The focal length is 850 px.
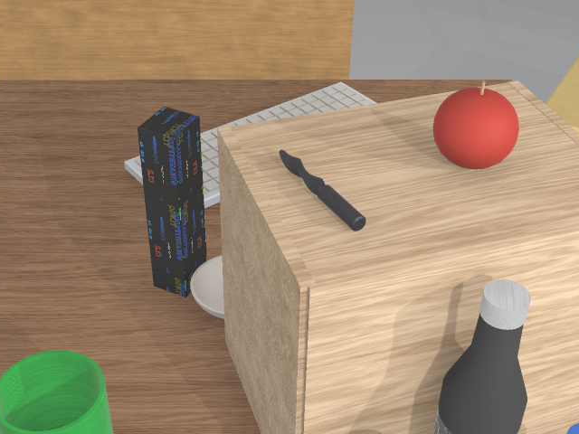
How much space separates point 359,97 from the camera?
119.2 cm

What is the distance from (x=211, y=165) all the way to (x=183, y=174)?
25.3 cm

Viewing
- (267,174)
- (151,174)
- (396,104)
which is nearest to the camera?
(267,174)

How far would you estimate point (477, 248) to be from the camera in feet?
1.859

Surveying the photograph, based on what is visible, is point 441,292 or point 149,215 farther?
point 149,215

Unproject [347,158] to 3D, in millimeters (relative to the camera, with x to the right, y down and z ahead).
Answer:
(45, -45, 651)

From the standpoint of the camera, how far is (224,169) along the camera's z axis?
0.685m

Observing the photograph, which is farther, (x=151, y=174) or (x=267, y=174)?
(x=151, y=174)

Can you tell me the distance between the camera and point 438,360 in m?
0.617

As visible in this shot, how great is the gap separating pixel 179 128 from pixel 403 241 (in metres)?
0.286

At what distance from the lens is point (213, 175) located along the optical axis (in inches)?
40.51

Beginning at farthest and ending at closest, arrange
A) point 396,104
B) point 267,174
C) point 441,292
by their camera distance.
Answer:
point 396,104 > point 267,174 > point 441,292

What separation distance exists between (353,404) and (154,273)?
0.334 m

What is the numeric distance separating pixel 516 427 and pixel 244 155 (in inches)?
11.06

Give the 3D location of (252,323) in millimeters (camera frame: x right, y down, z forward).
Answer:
(-30, 87, 690)

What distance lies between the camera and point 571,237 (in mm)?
585

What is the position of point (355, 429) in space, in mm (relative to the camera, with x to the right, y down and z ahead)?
(50, 160, 634)

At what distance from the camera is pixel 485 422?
0.580 meters

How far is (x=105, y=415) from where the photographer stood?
2.186ft

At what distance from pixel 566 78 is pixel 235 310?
1.266 meters

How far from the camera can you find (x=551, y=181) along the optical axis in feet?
2.073

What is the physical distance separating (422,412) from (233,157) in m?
0.244
